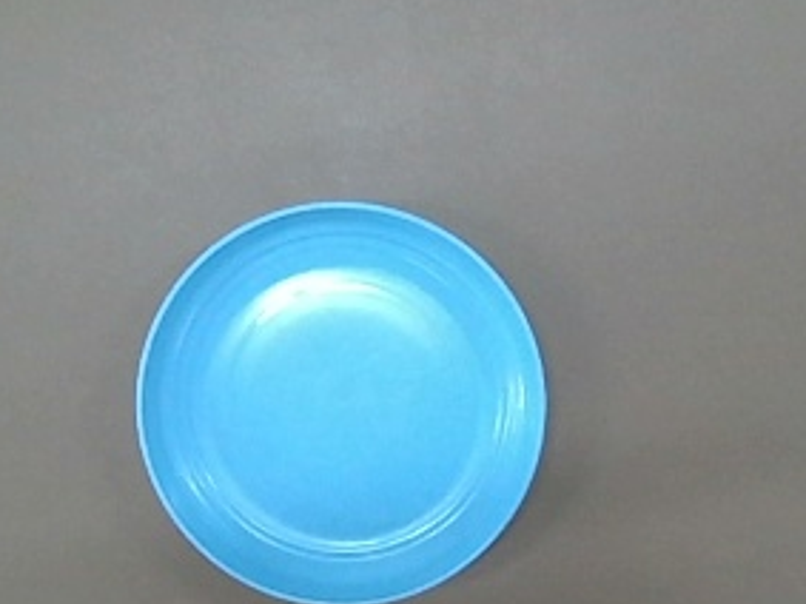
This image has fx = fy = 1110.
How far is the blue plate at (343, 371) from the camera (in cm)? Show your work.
Actual size ≈ 19.7 cm
Opposite edges: (138, 404), (545, 404)
Size in pixels = 545 − 138 = 407 px
Distance = focal length × actual size / size in pixels = 1110 × 19.7 / 407 = 53.7 cm
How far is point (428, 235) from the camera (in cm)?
52.5
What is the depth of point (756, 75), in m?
0.541
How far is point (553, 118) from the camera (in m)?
0.544
